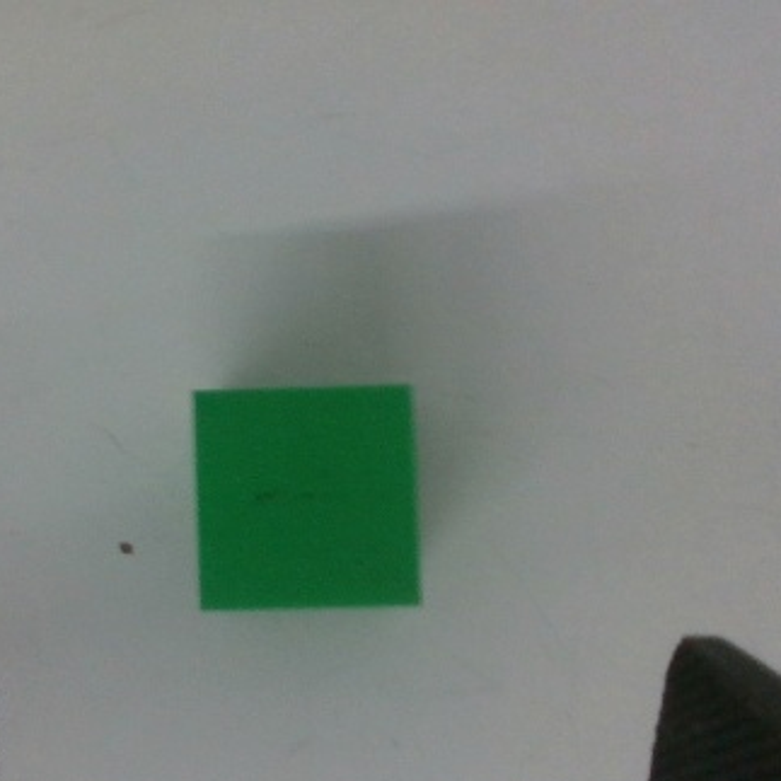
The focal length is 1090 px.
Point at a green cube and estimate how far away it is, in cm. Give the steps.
Pixel: (308, 499)
Opposite edges: (304, 388), (309, 608)
Size in the image = sqrt((309 - 304)^2 + (608 - 388)^2) = 220 px
Real size ≈ 4.9 cm
Depth = focal length * real size / size in the image = 1090 * 4.9 / 220 = 24.3 cm
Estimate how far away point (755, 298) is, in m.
0.29
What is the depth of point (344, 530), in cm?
24.5
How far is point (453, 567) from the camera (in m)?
0.29
